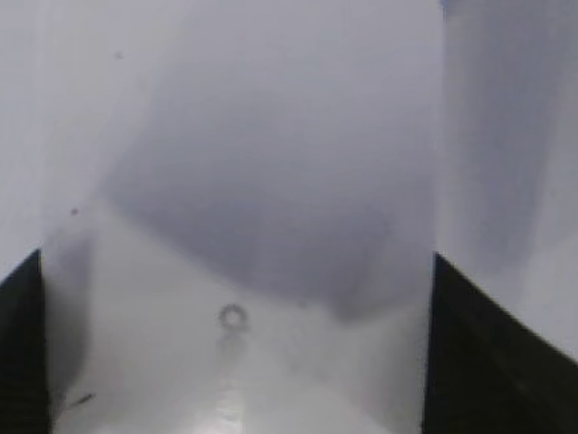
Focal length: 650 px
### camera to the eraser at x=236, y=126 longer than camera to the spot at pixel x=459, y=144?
no

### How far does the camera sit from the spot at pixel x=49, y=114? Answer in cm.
approximately 9 centimetres

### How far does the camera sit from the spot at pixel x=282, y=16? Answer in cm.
approximately 9 centimetres

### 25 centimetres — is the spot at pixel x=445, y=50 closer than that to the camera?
yes

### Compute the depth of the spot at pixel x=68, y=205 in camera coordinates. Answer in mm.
approximately 95 millimetres

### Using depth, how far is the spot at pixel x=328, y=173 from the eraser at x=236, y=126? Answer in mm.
approximately 15 millimetres

